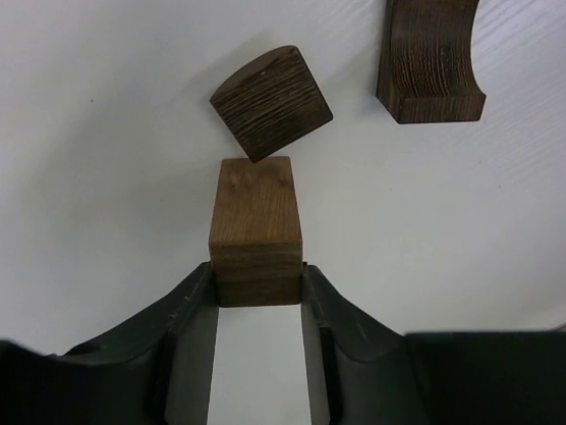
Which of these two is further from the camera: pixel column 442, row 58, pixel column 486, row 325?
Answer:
pixel column 486, row 325
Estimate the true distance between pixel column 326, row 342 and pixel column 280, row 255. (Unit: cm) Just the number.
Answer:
5.6
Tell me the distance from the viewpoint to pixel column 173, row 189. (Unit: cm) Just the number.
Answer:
17.8
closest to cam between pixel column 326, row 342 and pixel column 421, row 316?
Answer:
pixel column 326, row 342
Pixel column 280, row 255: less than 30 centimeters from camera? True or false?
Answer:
True
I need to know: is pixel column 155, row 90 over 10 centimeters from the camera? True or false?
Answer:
True
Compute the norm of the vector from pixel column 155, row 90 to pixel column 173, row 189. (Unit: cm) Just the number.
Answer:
4.4
